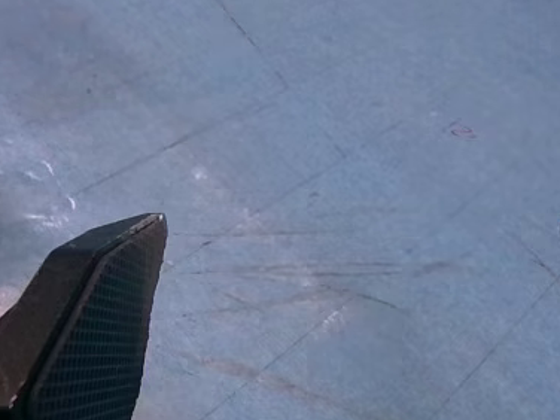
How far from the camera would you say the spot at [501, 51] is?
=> 248 millimetres
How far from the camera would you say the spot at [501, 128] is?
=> 217 millimetres
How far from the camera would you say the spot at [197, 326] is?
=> 154 millimetres
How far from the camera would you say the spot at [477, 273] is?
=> 175 millimetres
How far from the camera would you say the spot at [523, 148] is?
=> 212 millimetres
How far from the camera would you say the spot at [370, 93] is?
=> 218 millimetres
